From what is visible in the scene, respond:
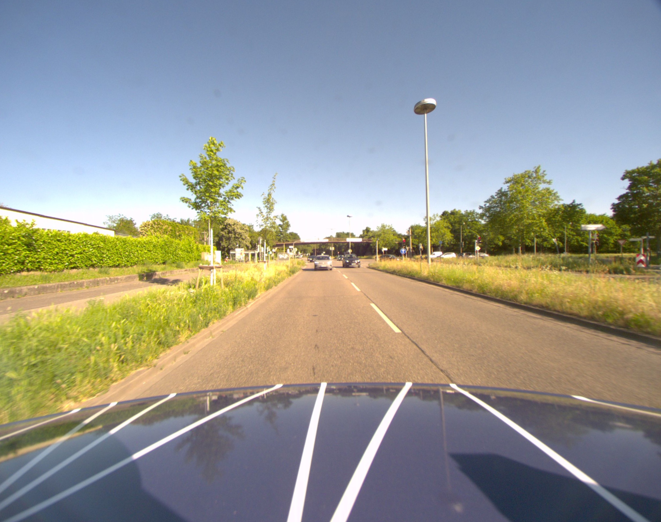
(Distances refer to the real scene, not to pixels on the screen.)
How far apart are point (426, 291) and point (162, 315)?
9077 millimetres

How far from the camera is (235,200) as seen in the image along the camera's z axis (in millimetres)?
8848

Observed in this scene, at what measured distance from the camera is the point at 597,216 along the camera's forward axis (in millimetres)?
74113

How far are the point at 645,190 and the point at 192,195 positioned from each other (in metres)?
44.7

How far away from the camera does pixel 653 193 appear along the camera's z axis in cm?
3027

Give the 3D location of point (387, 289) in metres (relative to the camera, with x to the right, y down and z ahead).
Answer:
(2.51, 1.25, 11.29)

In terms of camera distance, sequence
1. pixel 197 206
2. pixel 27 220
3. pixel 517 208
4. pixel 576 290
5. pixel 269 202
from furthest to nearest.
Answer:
pixel 517 208 → pixel 269 202 → pixel 27 220 → pixel 197 206 → pixel 576 290

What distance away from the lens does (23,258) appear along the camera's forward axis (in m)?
8.74

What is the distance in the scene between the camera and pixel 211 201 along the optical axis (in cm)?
838

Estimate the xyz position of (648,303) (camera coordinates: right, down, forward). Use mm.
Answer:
(5924, 787, 4848)

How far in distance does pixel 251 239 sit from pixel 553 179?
58670 mm

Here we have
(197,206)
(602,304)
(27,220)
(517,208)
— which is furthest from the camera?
(517,208)

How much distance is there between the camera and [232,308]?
7.18 metres

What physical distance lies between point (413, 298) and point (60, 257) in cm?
1434

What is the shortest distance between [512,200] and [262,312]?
41205mm

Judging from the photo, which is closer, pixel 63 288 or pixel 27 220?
pixel 63 288

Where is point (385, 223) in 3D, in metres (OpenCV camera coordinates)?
(16.48, -11.34, 76.70)

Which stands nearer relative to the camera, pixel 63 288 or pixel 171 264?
pixel 63 288

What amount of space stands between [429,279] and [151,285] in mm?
13789

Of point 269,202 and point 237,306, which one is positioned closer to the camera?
point 237,306

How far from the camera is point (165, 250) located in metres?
18.3

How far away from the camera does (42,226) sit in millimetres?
11125

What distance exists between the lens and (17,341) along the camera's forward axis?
141 inches
